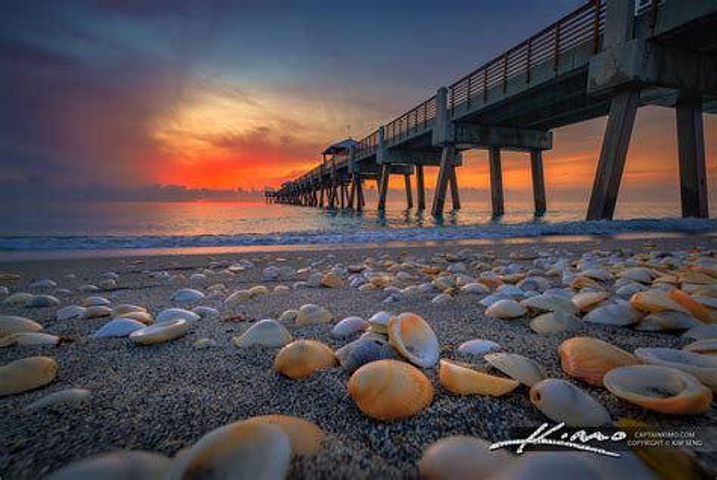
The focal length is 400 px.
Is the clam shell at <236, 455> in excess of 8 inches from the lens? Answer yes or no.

no

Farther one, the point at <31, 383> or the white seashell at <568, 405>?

the point at <31, 383>

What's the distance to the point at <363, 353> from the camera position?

10.0 inches

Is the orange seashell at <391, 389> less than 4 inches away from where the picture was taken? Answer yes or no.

no

